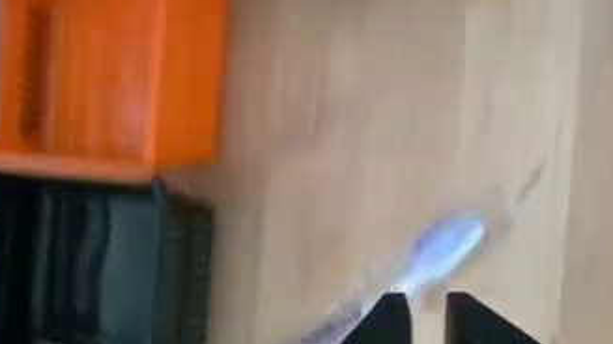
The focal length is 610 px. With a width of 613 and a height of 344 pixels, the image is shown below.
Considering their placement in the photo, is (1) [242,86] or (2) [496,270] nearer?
(2) [496,270]

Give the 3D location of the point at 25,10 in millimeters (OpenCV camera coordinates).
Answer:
(-155, -89, 357)

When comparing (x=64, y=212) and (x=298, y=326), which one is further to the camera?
(x=64, y=212)

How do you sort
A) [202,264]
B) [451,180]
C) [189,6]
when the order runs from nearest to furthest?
[451,180] < [189,6] < [202,264]

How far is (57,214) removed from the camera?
0.37m

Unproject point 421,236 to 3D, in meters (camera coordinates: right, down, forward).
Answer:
(0.049, 0.027, 0.251)

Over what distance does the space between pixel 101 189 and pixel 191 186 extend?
62mm

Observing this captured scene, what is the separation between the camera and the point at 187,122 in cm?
28.1

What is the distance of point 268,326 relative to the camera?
0.29 metres

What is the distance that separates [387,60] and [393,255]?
0.09 m

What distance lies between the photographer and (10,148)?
35.3 centimetres

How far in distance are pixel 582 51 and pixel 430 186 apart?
79 mm

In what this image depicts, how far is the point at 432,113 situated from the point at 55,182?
229mm

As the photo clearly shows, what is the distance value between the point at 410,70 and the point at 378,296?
0.323 feet

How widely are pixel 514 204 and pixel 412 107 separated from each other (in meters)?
0.06

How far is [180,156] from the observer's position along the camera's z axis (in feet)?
0.90

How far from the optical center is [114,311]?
1.111 ft

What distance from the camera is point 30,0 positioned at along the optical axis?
14.04 inches

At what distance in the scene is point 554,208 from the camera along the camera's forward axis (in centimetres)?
22.4

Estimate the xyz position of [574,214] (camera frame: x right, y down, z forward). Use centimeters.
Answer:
(10.2, 1.6, 22.0)

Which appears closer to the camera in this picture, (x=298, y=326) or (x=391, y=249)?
(x=391, y=249)

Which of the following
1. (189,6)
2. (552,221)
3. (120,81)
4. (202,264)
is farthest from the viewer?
(120,81)

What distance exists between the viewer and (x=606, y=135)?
216 mm
